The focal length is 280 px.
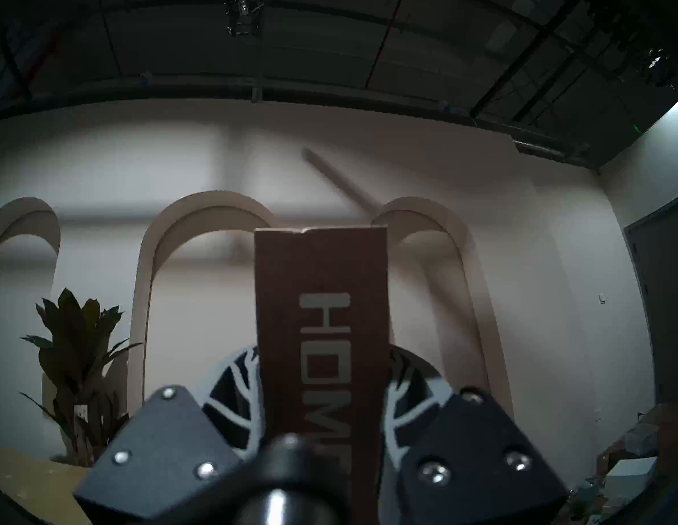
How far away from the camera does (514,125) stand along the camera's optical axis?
2.692m

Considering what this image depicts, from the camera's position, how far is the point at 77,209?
4.389 feet

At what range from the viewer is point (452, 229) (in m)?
2.057

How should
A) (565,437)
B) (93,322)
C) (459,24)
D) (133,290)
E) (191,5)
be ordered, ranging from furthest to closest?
(459,24)
(191,5)
(565,437)
(133,290)
(93,322)

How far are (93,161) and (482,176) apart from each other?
2.781 m

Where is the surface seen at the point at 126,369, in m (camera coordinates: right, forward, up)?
(-1.000, 1.154, -0.507)

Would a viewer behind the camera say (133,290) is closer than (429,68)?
Yes

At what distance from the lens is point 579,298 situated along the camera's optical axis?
225.4 centimetres

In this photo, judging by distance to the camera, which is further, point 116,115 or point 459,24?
point 459,24

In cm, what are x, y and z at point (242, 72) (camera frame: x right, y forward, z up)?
(-124.5, 331.2, 248.8)

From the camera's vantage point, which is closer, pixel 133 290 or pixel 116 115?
pixel 133 290

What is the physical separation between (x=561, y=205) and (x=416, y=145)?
181.3 centimetres

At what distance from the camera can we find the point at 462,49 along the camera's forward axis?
11.157 feet

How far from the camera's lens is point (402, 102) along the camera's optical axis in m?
2.222

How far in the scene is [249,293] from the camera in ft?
5.288

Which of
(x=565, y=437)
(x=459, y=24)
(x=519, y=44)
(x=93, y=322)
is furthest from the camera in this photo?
(x=519, y=44)

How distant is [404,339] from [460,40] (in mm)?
3967

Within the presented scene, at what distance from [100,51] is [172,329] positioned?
12.423 feet

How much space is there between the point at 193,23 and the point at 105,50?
1244 millimetres

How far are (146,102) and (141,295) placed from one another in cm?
138.2

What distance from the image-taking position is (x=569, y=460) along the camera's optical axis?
1.482m

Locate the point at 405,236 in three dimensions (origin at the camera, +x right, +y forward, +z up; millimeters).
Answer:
(483, 2011, 188)

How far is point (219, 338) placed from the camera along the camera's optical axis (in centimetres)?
148.6
